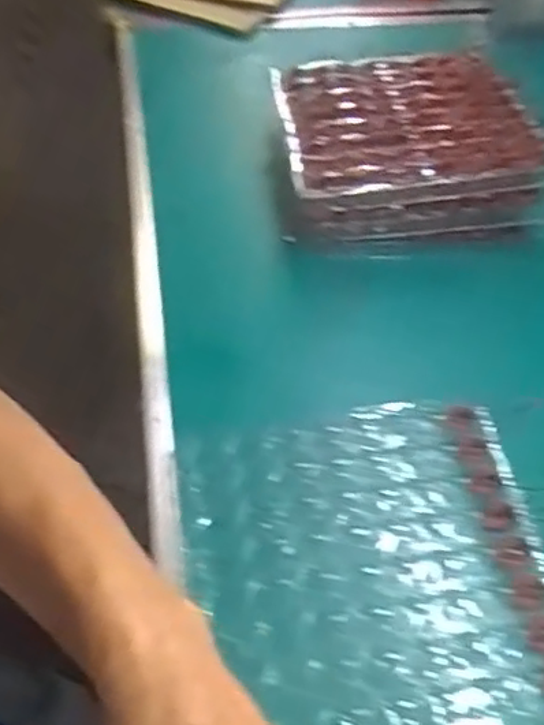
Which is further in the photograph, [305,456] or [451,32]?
[451,32]

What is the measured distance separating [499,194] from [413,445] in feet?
1.085

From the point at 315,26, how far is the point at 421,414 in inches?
31.43

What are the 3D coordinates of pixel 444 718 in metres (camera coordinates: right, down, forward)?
(0.121, 0.249, 0.535)

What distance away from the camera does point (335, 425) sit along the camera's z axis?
693 mm

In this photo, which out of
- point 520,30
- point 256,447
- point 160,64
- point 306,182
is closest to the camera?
point 256,447

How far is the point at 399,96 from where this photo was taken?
0.911 metres

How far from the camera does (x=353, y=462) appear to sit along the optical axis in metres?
0.670

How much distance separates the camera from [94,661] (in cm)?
28.8

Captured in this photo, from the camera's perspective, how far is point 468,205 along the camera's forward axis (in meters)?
0.834

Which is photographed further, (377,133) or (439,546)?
(377,133)

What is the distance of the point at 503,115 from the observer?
2.892 ft

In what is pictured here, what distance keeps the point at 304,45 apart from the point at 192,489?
89.4 cm

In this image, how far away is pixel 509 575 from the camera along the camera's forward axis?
60.3cm

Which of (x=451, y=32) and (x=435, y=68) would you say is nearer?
(x=435, y=68)

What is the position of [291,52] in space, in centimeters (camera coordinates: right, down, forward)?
(3.4, -52.2, 128.9)

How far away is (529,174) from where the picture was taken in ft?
2.699

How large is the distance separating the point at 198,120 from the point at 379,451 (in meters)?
0.694

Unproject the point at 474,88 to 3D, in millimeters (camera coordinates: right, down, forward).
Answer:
(247, -334, 918)

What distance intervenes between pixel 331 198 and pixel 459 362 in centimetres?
22.6

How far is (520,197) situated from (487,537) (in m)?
0.408

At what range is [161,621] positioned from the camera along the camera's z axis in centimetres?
29.5

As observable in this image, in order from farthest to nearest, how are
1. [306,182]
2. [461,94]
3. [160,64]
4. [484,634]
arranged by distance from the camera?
[160,64], [461,94], [306,182], [484,634]
